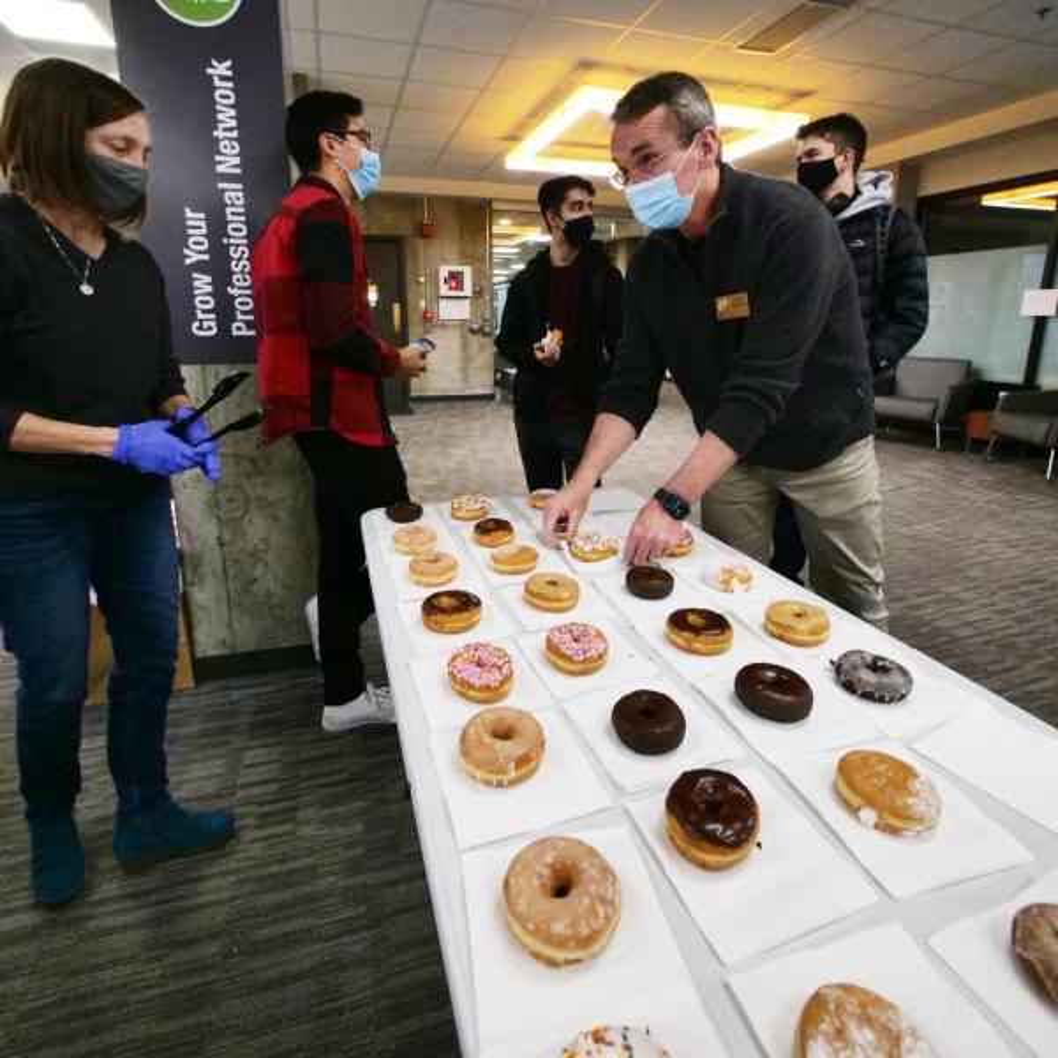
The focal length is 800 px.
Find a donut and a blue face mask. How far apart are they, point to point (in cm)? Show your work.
Donut: at (561, 900), depth ~ 56.3 cm
Blue face mask: at (662, 198), depth ~ 104.5 cm
Difference across the image ~ 70.6 cm
Depth difference = 104.5 - 56.3 = 48.2 cm
Total distance = sqrt(difference across the image**2 + depth difference**2) = sqrt(70.6**2 + 48.2**2) = 85.5 cm
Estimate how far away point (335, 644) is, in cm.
148.6
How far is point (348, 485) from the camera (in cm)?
136.8
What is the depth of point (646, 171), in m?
1.041
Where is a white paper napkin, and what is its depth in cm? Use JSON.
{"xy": [868, 970], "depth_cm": 54.4}
